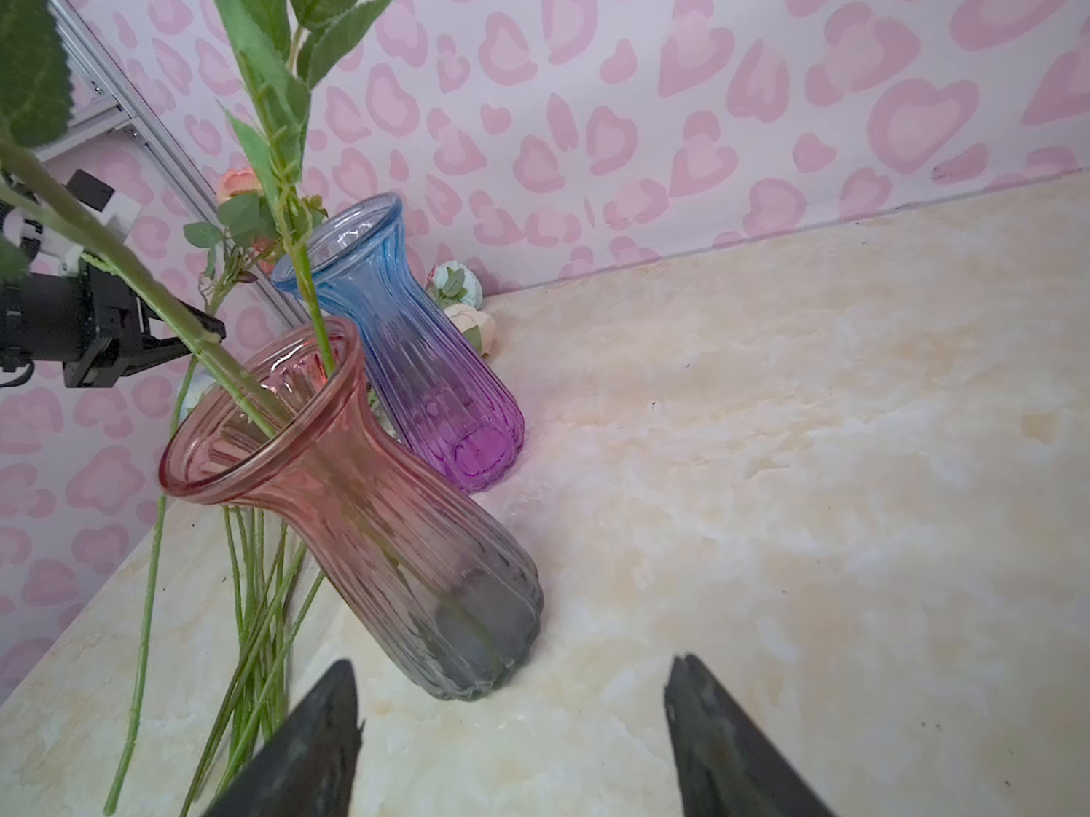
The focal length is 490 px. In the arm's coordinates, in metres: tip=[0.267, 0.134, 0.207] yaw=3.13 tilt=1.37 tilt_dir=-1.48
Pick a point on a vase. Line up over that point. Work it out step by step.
Vase: at (458, 420)
Going straight down, the gripper lands: below the picture
Gap right in the picture ≈ -0.110 m
Gap up in the picture ≈ 0.262 m
Picture right, in the arm's axes = (cos(yaw), sin(yaw)) = (cos(3.13), sin(3.13)) = (-1.000, 0.012)
Picture up, in the arm's axes = (-sin(yaw), cos(yaw)) = (-0.012, -1.000)
Move = gap right · picture right + gap up · picture up = -0.110 · (-1.000, 0.012) + 0.262 · (-0.012, -1.000) = (0.107, -0.263) m
Goal = tip + move = (0.267, 0.134) + (0.107, -0.263) = (0.374, -0.129) m
Length of the move = √(0.107² + (-0.263)²) = 0.284 m
Lined up already (within 0.02 m)? 0.284 ≥ 0.02, so no
